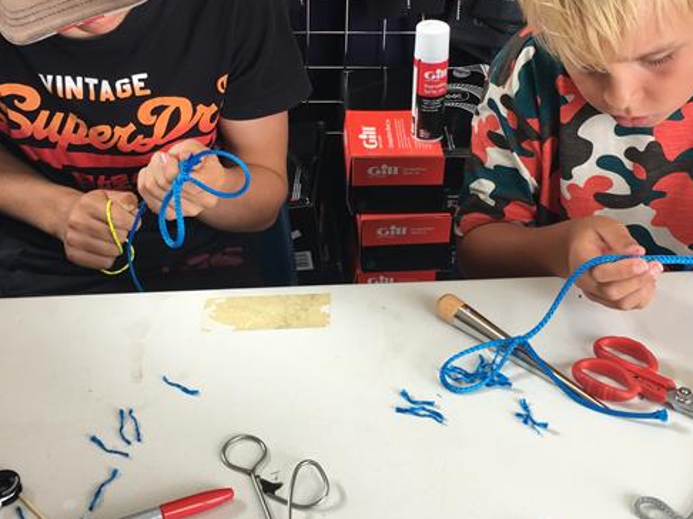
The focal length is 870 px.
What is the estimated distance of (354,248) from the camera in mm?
1885

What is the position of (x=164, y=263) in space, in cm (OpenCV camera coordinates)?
(-27, 0, 133)

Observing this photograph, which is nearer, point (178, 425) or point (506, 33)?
point (178, 425)

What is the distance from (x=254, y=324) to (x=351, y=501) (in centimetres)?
25

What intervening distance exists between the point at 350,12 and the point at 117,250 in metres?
1.18

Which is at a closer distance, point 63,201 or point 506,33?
point 63,201

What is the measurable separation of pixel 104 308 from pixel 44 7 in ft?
1.10

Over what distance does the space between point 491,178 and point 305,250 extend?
0.88 meters

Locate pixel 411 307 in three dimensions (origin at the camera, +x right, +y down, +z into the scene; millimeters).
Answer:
(73, 53, 976)

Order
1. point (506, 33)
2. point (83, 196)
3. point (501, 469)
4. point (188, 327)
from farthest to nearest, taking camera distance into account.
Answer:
point (506, 33)
point (83, 196)
point (188, 327)
point (501, 469)

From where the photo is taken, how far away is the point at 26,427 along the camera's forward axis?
33.3 inches

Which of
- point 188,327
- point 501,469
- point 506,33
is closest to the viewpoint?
point 501,469

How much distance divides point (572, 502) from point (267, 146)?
2.38 feet

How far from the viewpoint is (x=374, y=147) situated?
175 cm

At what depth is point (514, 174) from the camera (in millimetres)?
1171

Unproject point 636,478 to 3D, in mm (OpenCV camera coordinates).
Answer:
(261, 197, 788)

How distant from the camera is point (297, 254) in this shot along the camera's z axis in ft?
6.54

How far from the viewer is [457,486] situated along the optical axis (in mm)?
784

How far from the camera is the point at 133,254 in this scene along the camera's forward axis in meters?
1.29

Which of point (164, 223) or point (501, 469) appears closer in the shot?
point (501, 469)

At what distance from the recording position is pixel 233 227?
1309 mm

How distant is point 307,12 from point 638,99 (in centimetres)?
134

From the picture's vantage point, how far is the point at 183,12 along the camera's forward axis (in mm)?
1191
